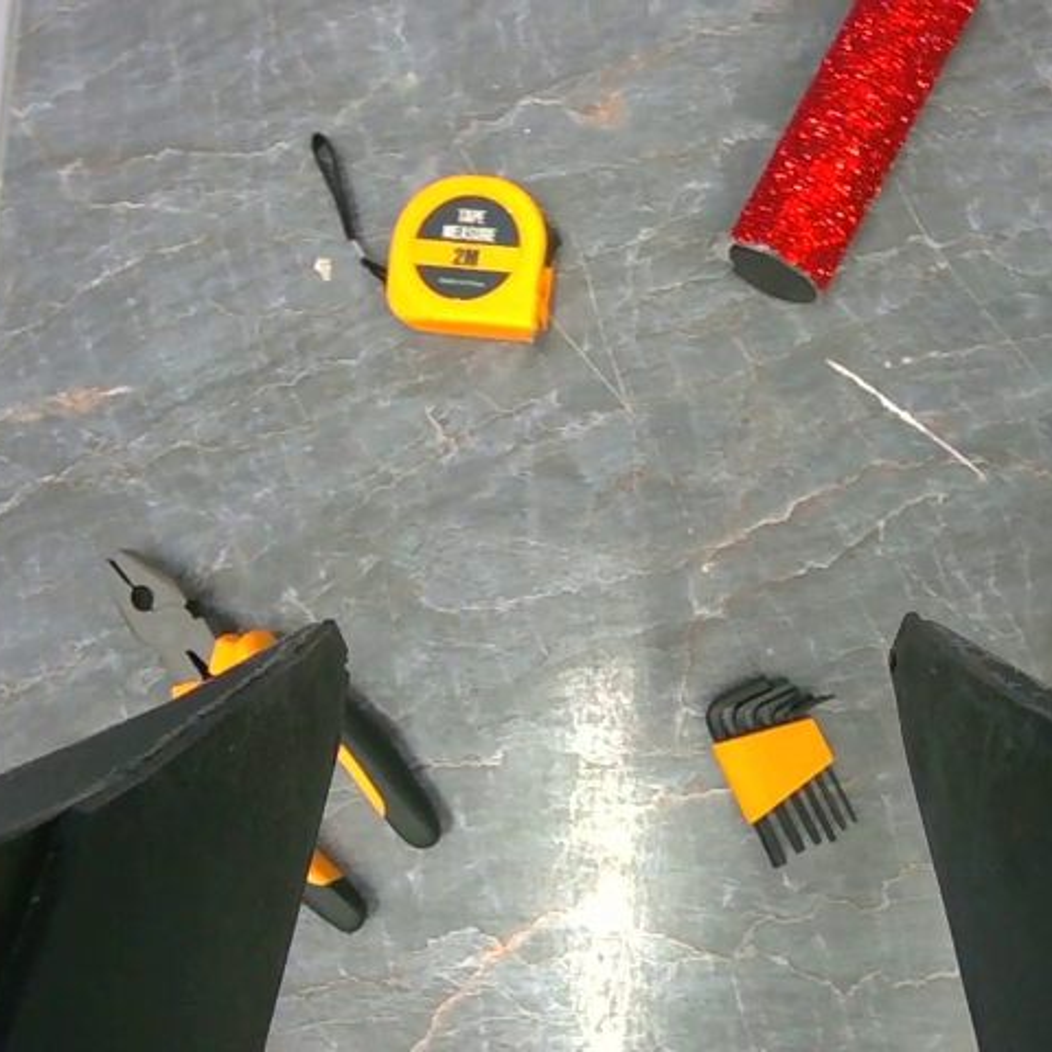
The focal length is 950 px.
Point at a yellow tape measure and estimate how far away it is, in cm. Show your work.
Location: (465, 275)
Opposite edges: (408, 324), (443, 179)
Apparent size = sqrt((443 - 408)^2 + (324 - 179)^2) = 149 px
Physical size: about 5.6 cm
Depth = focal length * physical size / apparent size = 950 * 5.6 / 149 = 35.7 cm
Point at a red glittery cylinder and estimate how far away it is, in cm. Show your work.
Location: (847, 132)
Opposite edges: (797, 107), (894, 158)
Apparent size = sqrt((894 - 797)^2 + (158 - 107)^2) = 110 px
Physical size: about 3.8 cm
Depth = focal length * physical size / apparent size = 950 * 3.8 / 110 = 32.8 cm
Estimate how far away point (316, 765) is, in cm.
13.4
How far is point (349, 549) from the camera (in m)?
0.358
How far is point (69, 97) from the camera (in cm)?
40.0
